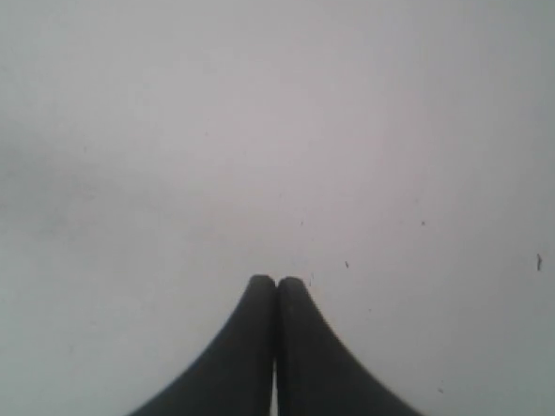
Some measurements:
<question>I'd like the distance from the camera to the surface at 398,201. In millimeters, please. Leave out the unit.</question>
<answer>397</answer>
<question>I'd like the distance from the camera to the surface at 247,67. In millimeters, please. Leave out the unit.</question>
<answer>415</answer>
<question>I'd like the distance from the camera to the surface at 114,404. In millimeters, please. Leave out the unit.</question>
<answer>320</answer>
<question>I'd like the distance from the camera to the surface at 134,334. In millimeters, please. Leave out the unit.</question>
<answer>335</answer>
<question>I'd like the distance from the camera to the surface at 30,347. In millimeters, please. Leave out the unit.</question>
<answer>323</answer>
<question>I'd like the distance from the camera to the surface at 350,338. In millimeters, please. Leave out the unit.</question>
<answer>355</answer>
